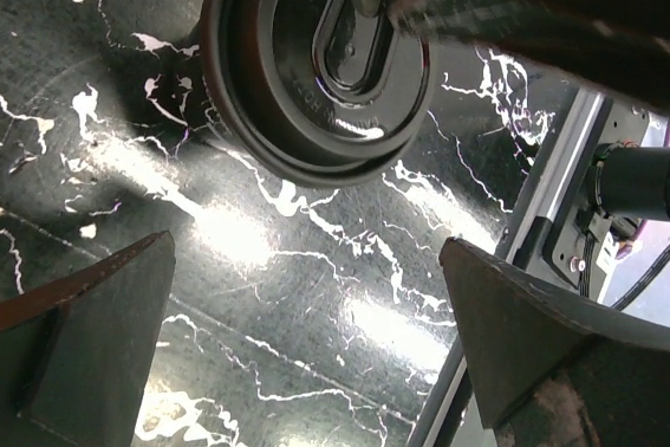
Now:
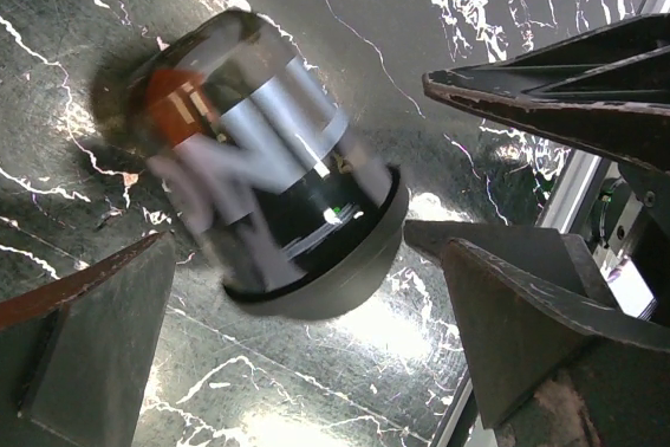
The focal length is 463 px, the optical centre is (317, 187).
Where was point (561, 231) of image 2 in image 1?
[553, 200]
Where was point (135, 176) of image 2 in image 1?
[50, 122]
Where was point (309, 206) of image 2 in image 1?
moved
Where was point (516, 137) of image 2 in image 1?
[488, 98]
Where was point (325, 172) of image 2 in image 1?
moved
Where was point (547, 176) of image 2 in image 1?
[530, 141]
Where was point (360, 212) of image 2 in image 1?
moved
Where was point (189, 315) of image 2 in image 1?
hidden
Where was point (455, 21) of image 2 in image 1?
out of view
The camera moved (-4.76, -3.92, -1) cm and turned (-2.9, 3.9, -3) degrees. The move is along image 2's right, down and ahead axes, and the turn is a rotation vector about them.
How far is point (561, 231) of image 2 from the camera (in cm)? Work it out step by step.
Match in image 1: (553, 200)
Lens distortion: small
Corrected for the turn = (553, 200) rotated by (2.9, -3.9, 3) degrees = (514, 188)
Parallax in x = 514 − 561 = -47 px
Pixels from centre = 514 − 317 = 197 px
Depth = (focal length × move right − pixels from centre × move ahead) ÷ parallax = (463 × (-4.76) − 197 × (-1)) ÷ (-47) = (-2203.88 − (-197)) ÷ (-47) = -2006.88 ÷ (-47) = 42.7 cm
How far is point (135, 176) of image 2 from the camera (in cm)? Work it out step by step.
Match in image 1: (50, 122)
Lens distortion: small
Corrected for the turn = (50, 122) rotated by (2.9, -3.9, 3) degrees = (8, 79)
Parallax in x = 8 − 135 = -127 px
Pixels from centre = 8 − 317 = -309 px
Depth = (focal length × move right − pixels from centre × move ahead) ÷ parallax = (463 × (-4.76) − (-309) × (-1)) ÷ (-127) = (-2203.88 − 309) ÷ (-127) = -2512.88 ÷ (-127) = 19.8 cm
